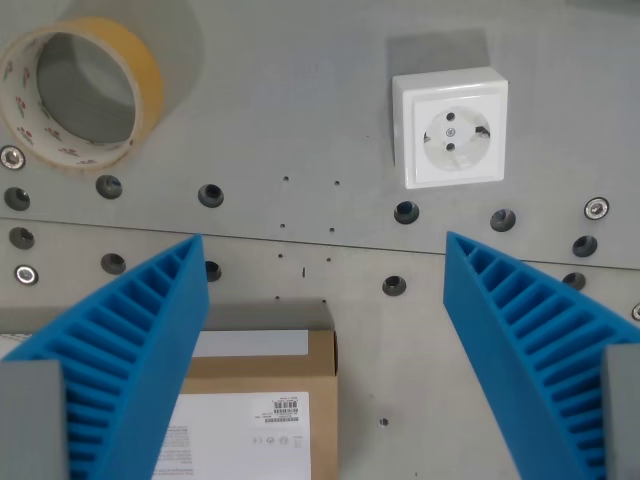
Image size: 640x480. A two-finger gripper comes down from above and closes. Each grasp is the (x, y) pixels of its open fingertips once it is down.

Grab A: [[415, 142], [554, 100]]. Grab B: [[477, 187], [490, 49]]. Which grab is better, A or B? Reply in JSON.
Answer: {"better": "B", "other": "finger_hits_object"}

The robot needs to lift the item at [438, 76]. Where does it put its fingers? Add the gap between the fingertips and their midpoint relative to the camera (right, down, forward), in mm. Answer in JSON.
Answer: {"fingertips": [[380, 132], [512, 119]], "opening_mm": 84, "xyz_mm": [79, -77, 388]}

